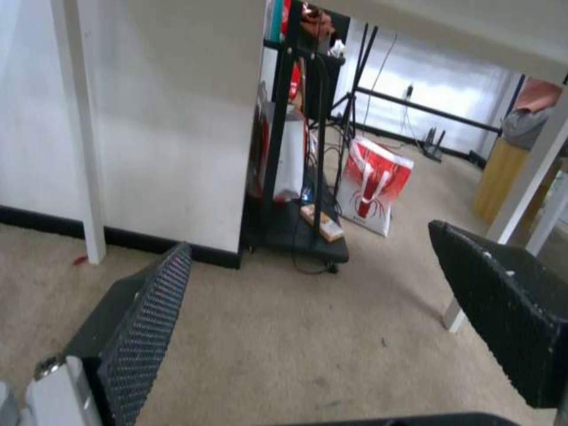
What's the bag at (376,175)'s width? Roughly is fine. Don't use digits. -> Twenty-six centimetres
